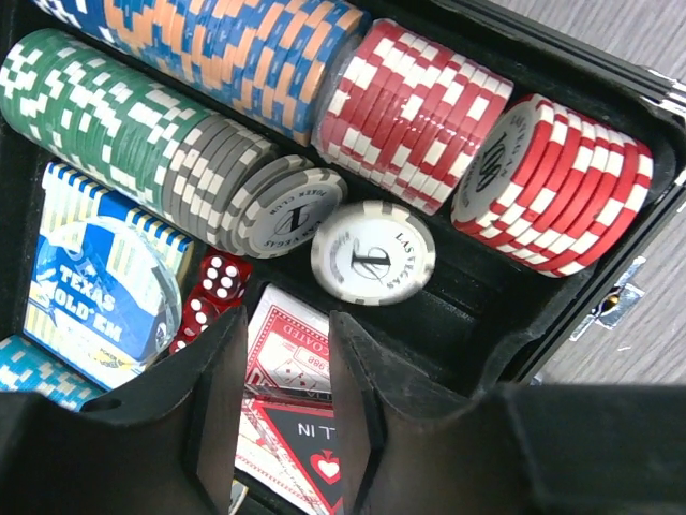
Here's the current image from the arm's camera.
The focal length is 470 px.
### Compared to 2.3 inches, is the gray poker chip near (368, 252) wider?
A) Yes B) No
B

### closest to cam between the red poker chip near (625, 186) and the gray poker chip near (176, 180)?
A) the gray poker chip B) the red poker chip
B

